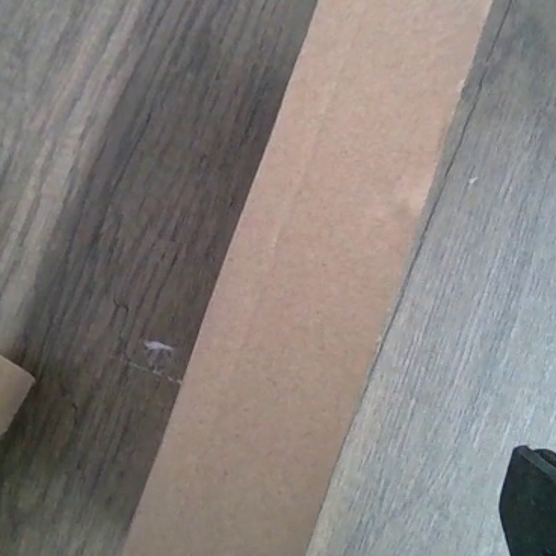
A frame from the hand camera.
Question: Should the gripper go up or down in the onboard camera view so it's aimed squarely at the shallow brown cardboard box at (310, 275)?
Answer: For the fingers to point right at the shallow brown cardboard box at (310, 275), the wrist-cam view says move up.

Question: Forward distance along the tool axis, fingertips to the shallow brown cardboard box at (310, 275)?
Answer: To be level with the shallow brown cardboard box at (310, 275), the gripper must still advance 2.1 centimetres.

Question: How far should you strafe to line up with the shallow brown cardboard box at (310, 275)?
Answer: The TCP must translate sideways to align with the shallow brown cardboard box at (310, 275), by 1.4 centimetres to the right.

